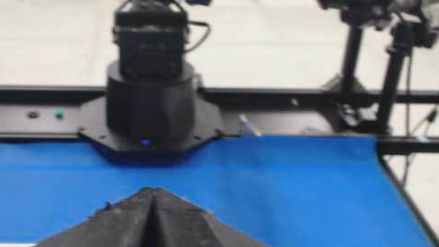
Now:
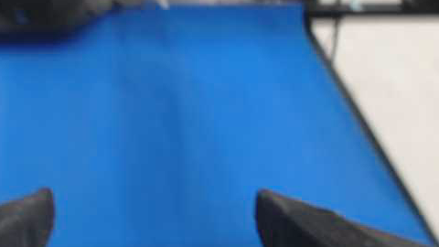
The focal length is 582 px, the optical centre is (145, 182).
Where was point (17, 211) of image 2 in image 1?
on the gripper
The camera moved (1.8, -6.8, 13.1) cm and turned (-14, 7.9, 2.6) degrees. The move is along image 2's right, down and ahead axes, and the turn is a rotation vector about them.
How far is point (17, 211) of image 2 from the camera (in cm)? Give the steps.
In image 1: it moves with the camera, so can't triangulate
Estimated depth ≈ 13.9 cm
